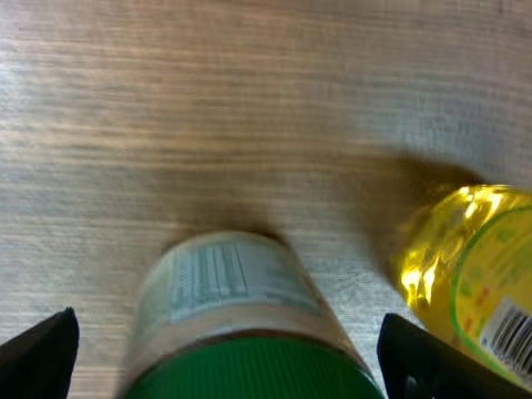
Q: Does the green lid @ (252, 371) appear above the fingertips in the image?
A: No
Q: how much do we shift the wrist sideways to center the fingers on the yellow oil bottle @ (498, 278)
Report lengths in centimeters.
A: Right 7.8 centimeters
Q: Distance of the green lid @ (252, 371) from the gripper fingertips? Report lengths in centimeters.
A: Approximately 2.5 centimeters
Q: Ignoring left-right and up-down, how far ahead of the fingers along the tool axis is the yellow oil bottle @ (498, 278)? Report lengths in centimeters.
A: Approximately 1.2 centimeters
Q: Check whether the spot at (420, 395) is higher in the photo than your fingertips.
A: No
